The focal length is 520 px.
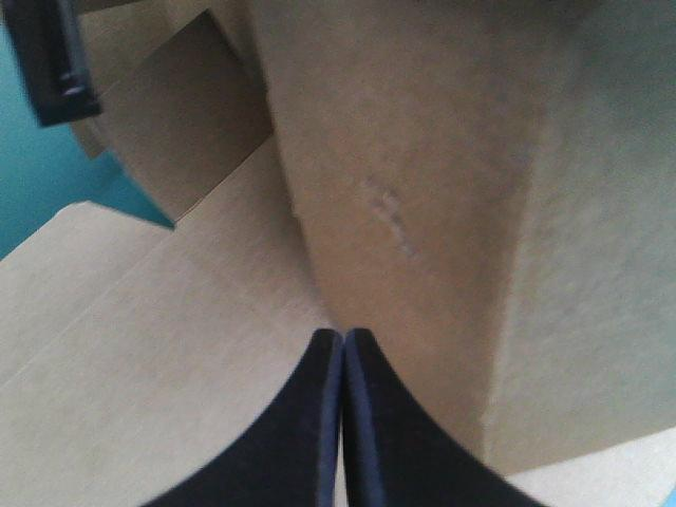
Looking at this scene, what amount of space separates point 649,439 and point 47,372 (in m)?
0.326

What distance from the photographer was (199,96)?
371mm

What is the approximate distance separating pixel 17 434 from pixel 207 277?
13.9 cm

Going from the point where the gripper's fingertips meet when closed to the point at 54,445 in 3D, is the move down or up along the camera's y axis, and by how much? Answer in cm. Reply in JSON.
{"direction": "down", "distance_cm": 8.9}

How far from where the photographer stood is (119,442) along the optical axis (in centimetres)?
28.3

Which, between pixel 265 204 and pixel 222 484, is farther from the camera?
pixel 265 204

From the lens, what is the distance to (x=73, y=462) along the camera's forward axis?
0.284 meters

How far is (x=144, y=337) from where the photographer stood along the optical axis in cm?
31.9

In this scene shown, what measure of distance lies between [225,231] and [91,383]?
0.393 ft

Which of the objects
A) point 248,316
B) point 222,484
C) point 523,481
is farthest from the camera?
point 248,316

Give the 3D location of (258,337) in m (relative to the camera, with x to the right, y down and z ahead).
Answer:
(-0.044, 0.061, 0.292)

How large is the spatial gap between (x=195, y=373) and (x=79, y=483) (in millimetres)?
79

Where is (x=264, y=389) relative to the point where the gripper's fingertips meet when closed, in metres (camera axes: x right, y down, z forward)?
(-0.039, 0.052, 0.151)

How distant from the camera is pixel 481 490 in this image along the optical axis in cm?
6.3

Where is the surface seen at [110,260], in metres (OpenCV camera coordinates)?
(-0.159, 0.022, 0.369)

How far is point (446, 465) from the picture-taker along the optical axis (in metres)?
0.069

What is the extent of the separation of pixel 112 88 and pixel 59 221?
0.448 ft

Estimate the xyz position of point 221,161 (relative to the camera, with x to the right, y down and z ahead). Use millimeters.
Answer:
(-86, -50, 387)

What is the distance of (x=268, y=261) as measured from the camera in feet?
1.047

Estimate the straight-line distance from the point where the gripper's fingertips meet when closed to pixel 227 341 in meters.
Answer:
0.189

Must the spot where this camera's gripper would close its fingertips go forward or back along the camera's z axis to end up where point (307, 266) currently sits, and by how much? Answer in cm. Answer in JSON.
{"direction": "forward", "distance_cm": 18.5}

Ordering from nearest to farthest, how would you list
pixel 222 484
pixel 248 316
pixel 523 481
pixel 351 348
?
pixel 222 484 < pixel 351 348 < pixel 523 481 < pixel 248 316

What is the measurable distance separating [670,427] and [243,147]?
309 mm

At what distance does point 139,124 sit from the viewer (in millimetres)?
349

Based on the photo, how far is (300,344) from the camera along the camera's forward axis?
0.925ft

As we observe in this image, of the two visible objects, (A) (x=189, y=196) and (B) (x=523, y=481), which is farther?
(A) (x=189, y=196)

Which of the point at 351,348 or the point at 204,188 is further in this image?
the point at 204,188
